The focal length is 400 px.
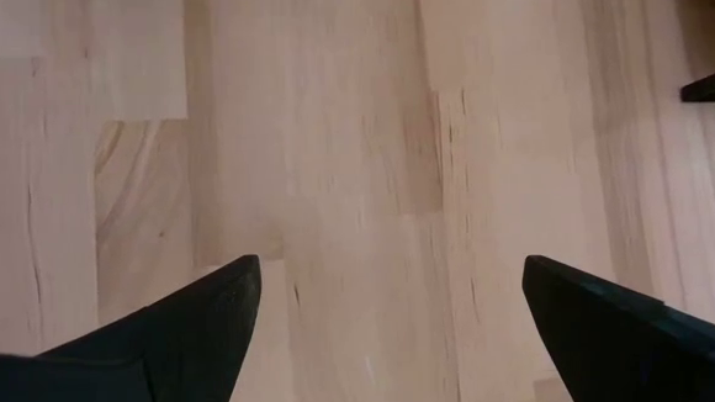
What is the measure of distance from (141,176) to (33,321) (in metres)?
0.083

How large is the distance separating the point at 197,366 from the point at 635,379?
0.256ft

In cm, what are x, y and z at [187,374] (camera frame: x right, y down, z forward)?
(-3.0, 3.0, 7.0)

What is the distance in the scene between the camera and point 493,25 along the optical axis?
0.831ft

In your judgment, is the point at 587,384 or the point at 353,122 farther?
the point at 353,122

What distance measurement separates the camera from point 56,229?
0.644 feet

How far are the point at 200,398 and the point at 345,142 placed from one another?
0.558 ft

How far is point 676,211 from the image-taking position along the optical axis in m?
0.263

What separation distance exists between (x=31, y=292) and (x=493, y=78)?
0.910 ft

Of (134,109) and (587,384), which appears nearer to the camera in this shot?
(587,384)

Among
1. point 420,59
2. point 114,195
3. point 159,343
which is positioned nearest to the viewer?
point 159,343

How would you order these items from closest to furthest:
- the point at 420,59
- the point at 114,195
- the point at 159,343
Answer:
1. the point at 159,343
2. the point at 114,195
3. the point at 420,59

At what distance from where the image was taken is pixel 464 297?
230mm

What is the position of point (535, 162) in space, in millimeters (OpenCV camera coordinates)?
(112, -24, 248)

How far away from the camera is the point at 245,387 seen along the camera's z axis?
0.668ft

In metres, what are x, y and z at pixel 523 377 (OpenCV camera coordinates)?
(0.098, 0.104, 0.231)

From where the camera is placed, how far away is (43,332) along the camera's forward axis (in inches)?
7.50

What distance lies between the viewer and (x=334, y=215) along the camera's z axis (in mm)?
222

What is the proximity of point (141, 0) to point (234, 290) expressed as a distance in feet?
0.666

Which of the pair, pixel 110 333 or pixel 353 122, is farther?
pixel 353 122

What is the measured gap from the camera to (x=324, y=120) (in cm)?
22.7

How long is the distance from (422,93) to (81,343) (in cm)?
21.4

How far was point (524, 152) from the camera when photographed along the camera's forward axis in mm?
247
